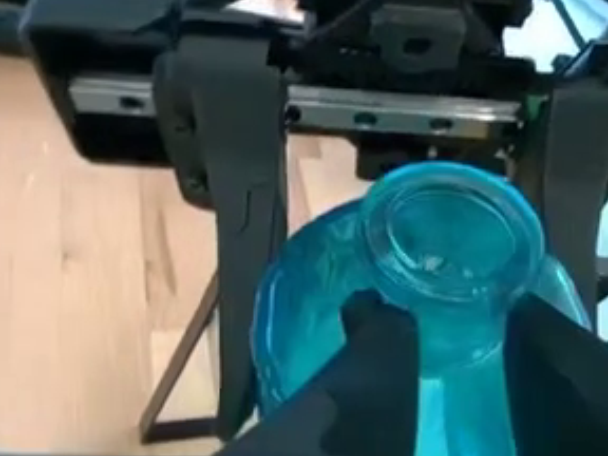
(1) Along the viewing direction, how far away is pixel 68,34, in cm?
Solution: Approximately 16.1 centimetres.
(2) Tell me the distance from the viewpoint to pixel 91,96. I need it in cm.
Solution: Approximately 17.9 centimetres.
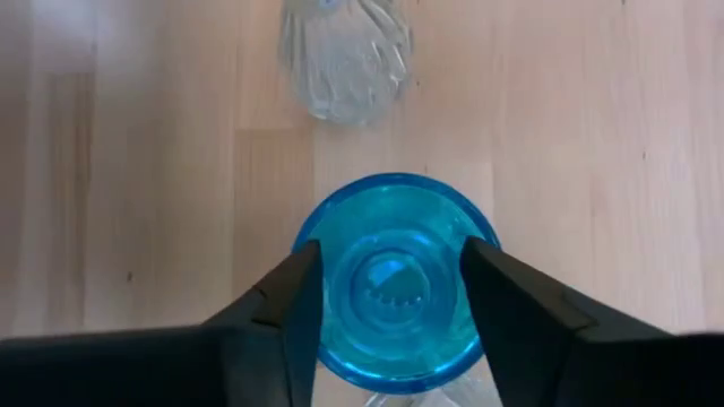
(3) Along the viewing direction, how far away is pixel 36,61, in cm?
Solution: Approximately 22.7 centimetres.
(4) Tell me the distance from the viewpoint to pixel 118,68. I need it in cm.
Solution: Approximately 22.0 centimetres.
